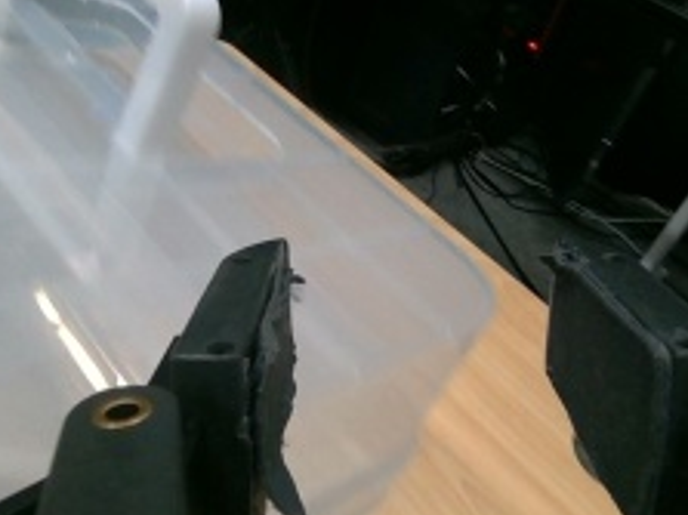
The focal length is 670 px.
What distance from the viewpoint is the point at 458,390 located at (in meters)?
0.433

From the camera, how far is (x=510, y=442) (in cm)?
41.2

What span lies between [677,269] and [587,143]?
0.434 metres

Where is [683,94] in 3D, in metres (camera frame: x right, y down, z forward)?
(0.933, -0.450, 1.797)

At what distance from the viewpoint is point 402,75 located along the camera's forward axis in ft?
5.704

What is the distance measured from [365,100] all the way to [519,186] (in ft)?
1.763

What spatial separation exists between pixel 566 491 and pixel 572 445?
0.036m

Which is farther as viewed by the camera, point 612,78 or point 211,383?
point 612,78

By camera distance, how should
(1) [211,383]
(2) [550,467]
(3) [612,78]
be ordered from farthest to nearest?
(3) [612,78], (2) [550,467], (1) [211,383]

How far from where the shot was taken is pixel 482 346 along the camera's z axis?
46.8 centimetres

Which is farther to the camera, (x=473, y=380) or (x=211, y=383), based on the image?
(x=473, y=380)

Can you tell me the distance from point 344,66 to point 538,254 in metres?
0.712

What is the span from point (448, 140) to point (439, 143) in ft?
0.139

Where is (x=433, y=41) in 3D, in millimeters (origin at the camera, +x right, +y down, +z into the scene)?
(223, -538, 1651)

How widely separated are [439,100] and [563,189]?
0.479m

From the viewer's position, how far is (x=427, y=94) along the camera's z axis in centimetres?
172.7

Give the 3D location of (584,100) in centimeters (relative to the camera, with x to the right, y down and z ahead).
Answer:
(68.6, -44.9, 187.8)

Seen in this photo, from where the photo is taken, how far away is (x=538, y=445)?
1.362 feet

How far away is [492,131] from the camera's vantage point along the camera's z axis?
2.056m

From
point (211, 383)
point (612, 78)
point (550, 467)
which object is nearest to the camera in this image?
point (211, 383)

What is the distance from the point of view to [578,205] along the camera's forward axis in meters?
1.973

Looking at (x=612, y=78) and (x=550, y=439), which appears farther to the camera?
(x=612, y=78)

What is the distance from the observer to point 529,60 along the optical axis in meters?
2.015
